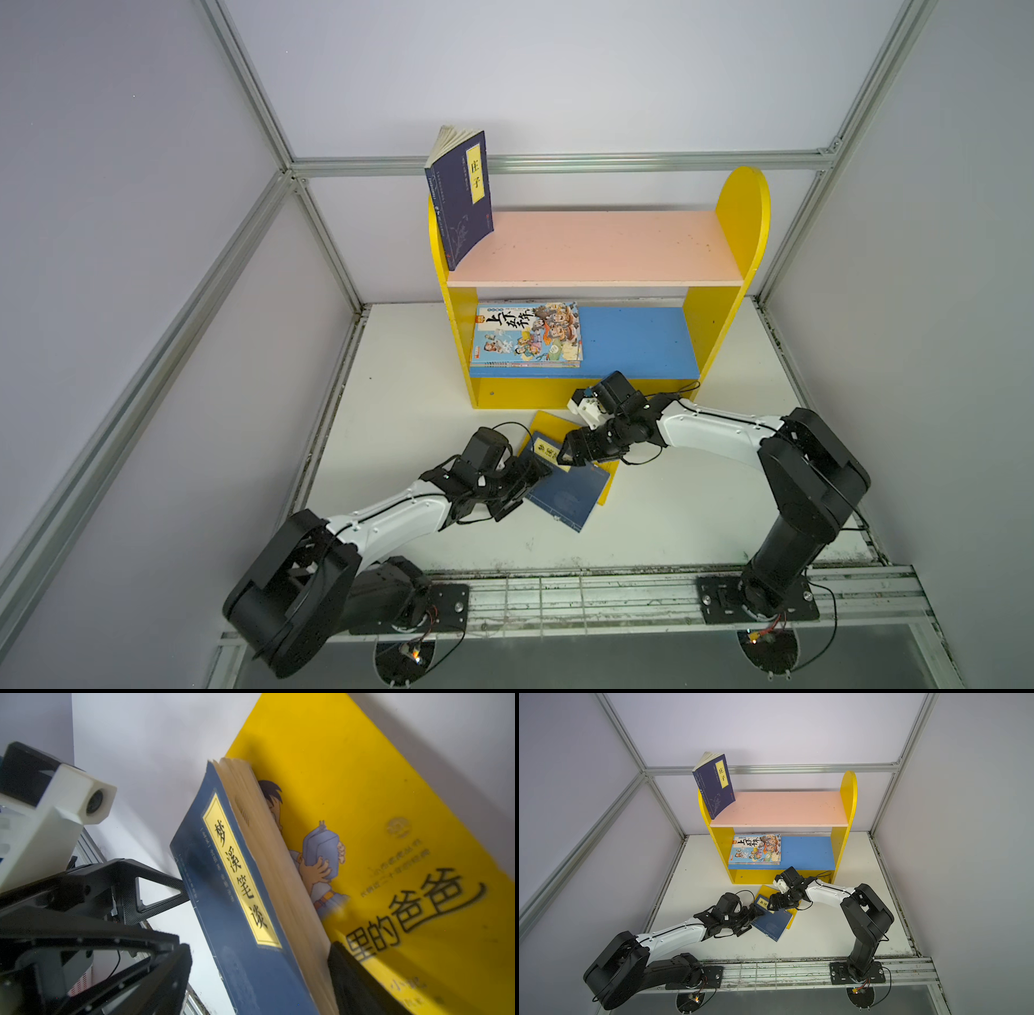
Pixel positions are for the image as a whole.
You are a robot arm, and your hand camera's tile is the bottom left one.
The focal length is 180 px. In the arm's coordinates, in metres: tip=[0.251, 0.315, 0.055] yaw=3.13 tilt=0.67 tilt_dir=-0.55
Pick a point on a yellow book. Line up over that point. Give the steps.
Yellow book: pixel (390, 810)
Spot straight below the gripper: (263, 948)
Gap right in the picture ~ 0.051 m
Gap up in the picture ~ 0.070 m
Picture right, in the arm's axes = (cos(yaw), sin(yaw)) = (cos(3.13), sin(3.13)) = (-1.000, 0.012)
Picture up, in the arm's axes = (-sin(yaw), cos(yaw)) = (-0.012, -1.000)
Move = gap right * picture right + gap up * picture up = 0.051 * (-1.000, 0.012) + 0.070 * (-0.012, -1.000) = (-0.052, -0.069) m
New position = tip + move = (0.251, 0.315) + (-0.052, -0.069) = (0.199, 0.246) m
Length of the move = sqrt((-0.052)**2 + (-0.069)**2) = 0.086 m
Lined up already (within 0.02 m)? 0.086 >= 0.02, so no
